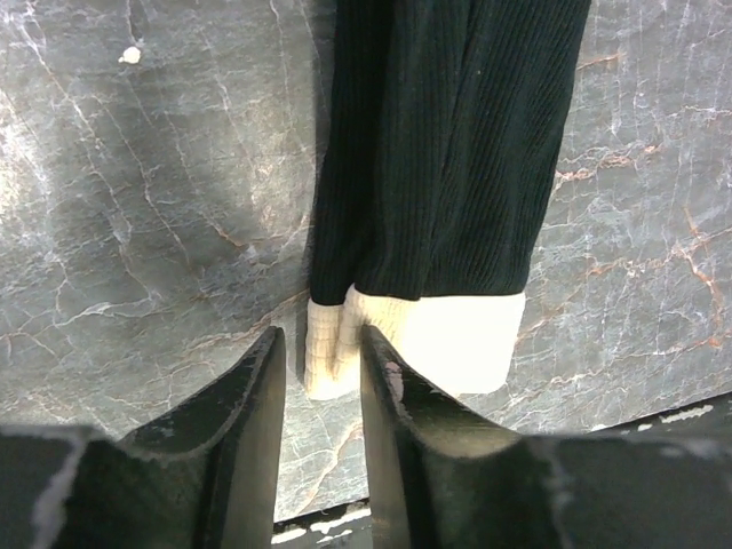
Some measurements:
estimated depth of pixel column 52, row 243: 11.6cm
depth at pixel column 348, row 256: 14.7cm
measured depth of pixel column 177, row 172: 12.4cm
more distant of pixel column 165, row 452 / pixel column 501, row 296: pixel column 501, row 296
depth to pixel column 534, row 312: 20.7cm
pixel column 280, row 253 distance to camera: 14.6cm
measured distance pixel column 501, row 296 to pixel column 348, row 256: 5.4cm
